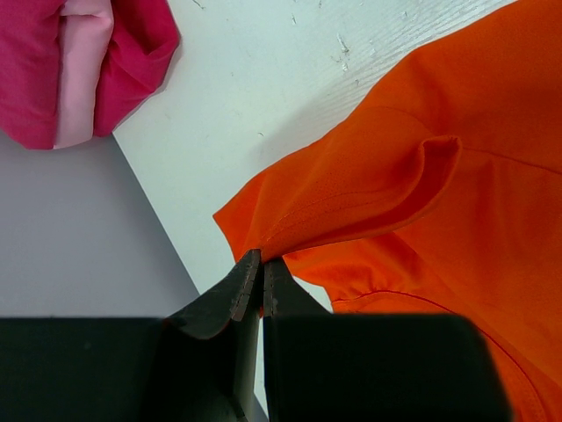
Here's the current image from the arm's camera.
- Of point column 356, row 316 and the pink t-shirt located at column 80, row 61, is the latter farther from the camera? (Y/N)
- Y.
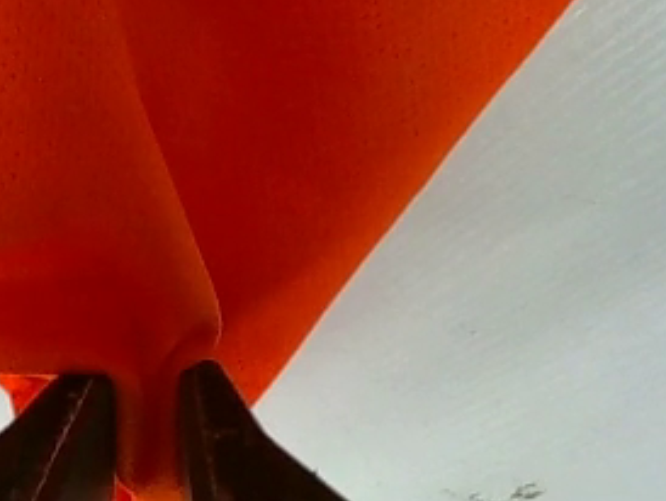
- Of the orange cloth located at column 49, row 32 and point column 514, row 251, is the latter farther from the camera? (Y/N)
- Y.
